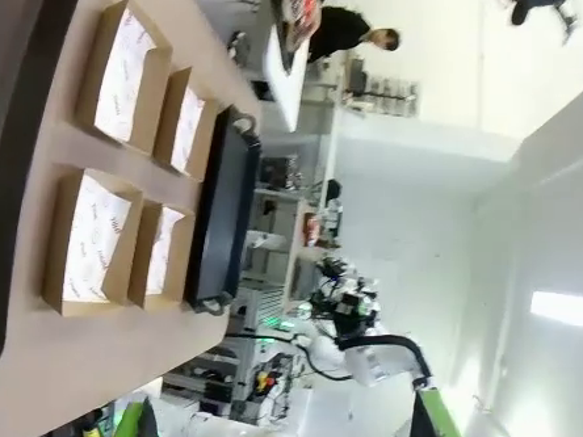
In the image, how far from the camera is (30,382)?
402 mm

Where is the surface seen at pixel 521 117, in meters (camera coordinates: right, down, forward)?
(2.309, -1.038, 4.333)

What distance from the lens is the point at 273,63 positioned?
134.0 centimetres

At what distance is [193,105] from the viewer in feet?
2.40

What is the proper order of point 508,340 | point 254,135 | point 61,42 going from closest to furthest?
point 61,42 → point 254,135 → point 508,340

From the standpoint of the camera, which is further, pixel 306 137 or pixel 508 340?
pixel 306 137

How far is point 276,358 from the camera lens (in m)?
2.58

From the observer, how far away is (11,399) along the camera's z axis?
1.210ft

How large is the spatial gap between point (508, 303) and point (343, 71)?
8.860 ft

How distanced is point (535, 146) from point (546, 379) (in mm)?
2042

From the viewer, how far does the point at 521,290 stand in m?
3.52

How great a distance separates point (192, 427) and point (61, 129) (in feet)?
2.45

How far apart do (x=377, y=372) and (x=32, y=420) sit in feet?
2.60

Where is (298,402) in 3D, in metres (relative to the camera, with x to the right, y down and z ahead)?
(0.047, 1.089, 2.680)

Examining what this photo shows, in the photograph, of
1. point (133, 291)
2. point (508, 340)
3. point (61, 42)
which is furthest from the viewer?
point (508, 340)

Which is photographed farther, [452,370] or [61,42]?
[452,370]

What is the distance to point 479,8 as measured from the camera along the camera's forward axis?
4454mm

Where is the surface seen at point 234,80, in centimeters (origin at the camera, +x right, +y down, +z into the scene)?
(-11.3, -27.8, 92.7)

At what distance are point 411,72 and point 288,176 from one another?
6.637ft

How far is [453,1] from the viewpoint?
14.902 feet

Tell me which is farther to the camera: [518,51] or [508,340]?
[518,51]

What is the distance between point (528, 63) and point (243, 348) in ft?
12.99

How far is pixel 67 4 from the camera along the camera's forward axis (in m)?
0.35
